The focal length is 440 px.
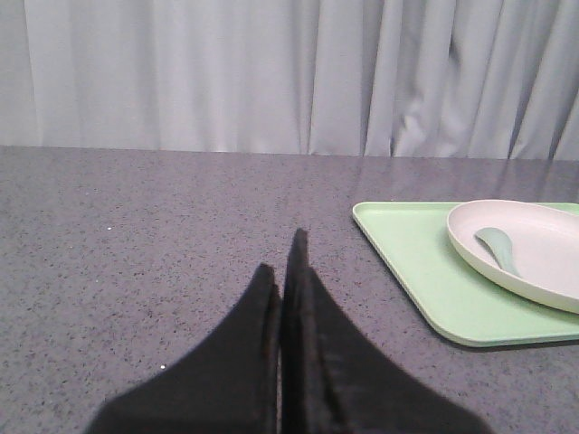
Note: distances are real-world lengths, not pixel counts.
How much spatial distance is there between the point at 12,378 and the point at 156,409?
0.315 metres

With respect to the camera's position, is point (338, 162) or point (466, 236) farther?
point (338, 162)

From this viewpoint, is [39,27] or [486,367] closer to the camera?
[486,367]

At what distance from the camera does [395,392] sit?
0.203 ft

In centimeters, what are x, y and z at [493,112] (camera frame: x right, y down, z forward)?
(38.8, -16.1, 85.3)

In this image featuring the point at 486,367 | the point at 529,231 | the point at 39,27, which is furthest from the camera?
the point at 39,27

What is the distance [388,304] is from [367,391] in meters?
0.366

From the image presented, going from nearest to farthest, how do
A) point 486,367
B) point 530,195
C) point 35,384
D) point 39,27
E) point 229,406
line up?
point 229,406 → point 35,384 → point 486,367 → point 39,27 → point 530,195

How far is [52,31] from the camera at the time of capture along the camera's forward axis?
647 mm

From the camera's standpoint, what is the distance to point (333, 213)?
0.583 metres

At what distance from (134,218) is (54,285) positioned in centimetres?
14.1

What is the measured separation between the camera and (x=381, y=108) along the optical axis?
800mm

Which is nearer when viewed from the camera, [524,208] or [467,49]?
[524,208]

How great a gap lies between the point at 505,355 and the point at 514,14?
0.640m

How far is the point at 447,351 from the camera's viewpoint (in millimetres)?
362

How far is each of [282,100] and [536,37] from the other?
1.561 feet

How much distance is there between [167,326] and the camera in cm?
35.8

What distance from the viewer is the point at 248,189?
0.634 m

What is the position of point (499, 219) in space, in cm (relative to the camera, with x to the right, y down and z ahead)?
(27.0, 2.9, 57.5)

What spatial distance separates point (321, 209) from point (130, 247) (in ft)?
0.810

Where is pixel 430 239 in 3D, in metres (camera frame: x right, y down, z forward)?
(0.167, 0.051, 0.532)

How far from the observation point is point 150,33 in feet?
2.234

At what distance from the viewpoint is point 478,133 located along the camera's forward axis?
86.7cm
